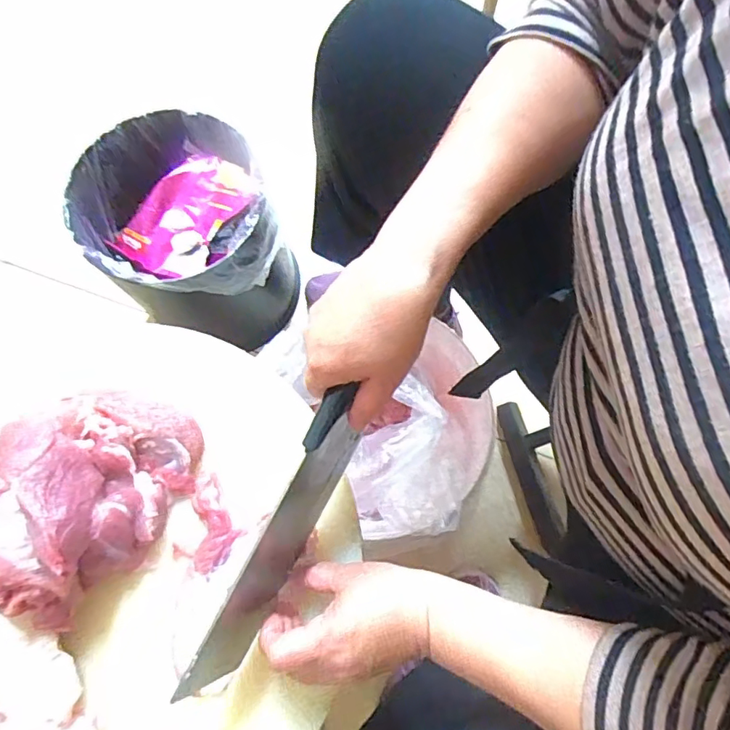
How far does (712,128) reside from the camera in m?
0.193

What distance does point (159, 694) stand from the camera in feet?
1.318

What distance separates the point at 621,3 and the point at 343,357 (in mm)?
239

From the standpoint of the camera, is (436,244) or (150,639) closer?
(436,244)

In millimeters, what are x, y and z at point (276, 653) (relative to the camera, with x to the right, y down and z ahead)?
(-57, 186, 338)

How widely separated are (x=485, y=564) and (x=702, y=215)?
23.51 inches

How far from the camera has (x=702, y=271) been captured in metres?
0.194

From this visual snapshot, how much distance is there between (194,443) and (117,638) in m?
0.159

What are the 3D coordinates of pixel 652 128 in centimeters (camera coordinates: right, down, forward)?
(11.9, -9.8, 21.7)

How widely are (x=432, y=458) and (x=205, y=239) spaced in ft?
1.155

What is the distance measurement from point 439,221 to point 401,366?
0.088m

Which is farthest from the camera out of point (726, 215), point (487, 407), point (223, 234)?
point (223, 234)

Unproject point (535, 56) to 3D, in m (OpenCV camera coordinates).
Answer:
(0.100, -0.180, 0.306)

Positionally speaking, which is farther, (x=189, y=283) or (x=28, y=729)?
(x=189, y=283)

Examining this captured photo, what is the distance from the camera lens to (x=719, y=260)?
189 mm

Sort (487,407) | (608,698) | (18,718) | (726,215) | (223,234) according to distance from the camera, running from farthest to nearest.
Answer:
(223,234)
(487,407)
(18,718)
(608,698)
(726,215)

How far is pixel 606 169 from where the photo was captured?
242mm

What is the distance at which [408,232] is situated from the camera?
311 mm

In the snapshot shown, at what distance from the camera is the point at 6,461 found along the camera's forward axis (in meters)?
0.369

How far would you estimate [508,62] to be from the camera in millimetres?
319

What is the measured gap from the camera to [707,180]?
0.640ft

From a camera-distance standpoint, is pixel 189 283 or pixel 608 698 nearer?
pixel 608 698

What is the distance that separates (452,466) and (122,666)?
31.8cm
